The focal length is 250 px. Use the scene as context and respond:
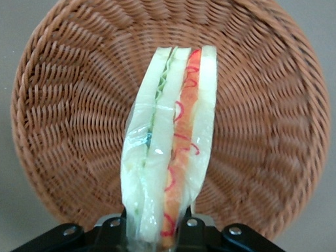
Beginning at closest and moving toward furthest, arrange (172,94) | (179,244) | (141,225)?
1. (179,244)
2. (141,225)
3. (172,94)

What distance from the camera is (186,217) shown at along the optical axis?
0.415 ft

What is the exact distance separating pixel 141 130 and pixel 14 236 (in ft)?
1.03

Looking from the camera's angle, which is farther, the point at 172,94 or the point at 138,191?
the point at 172,94

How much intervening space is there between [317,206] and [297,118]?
13.2 cm

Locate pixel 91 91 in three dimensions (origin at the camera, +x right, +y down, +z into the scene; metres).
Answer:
(-0.082, -0.037, 0.274)

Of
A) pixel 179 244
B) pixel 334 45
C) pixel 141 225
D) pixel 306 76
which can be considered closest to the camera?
pixel 179 244

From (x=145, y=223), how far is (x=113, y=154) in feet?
0.55

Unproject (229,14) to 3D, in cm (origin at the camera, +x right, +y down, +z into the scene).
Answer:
(5.4, -9.7, 21.6)

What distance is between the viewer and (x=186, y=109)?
152 mm

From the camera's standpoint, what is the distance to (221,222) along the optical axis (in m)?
0.28

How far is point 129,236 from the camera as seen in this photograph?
0.13 metres

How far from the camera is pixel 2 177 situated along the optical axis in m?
0.33

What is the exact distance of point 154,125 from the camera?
0.488 ft

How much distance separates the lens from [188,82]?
0.16 m

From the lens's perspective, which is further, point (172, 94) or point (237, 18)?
point (237, 18)

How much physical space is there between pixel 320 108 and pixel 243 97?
73 mm

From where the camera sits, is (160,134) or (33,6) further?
(33,6)

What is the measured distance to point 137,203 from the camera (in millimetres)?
132

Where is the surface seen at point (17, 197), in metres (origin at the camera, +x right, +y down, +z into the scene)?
(-0.194, 0.093, 0.336)

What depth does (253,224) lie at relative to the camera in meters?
0.25

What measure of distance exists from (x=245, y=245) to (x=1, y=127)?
320 millimetres

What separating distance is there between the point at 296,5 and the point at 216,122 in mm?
141
